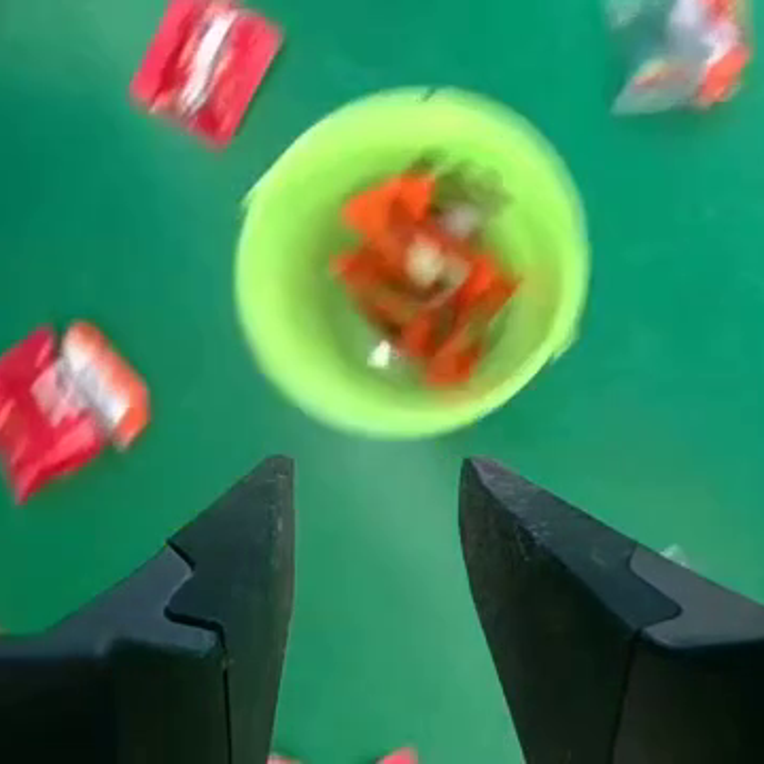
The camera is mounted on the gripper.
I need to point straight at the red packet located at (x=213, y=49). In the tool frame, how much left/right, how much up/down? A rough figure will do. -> 3 inches left, then 4 inches up
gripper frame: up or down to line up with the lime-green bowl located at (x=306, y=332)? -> down
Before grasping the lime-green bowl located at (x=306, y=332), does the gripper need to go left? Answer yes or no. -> yes
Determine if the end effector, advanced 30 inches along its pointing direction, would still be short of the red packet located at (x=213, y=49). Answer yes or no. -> no
